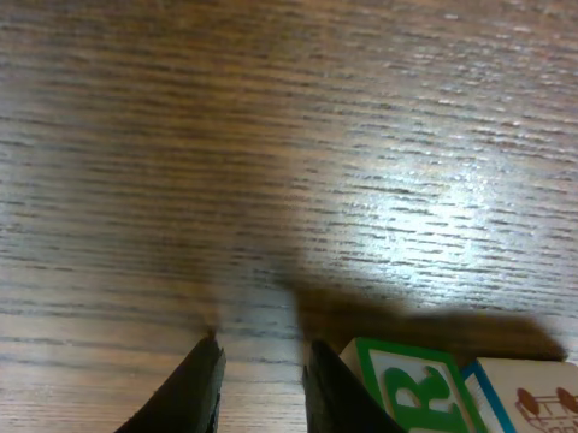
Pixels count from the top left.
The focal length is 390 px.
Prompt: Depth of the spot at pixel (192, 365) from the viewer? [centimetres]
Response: It's about 7.6 cm away.

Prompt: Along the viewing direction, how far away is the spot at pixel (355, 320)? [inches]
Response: Depth: 3.7 in.

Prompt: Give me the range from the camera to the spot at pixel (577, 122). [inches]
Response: Approximately 2.7 in.

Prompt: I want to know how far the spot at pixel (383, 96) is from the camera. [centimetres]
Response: The depth is 6.2 cm.

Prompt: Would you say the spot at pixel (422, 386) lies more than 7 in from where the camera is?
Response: nope

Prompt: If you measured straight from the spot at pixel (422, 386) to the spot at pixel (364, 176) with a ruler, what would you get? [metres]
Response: Looks like 0.053 m.

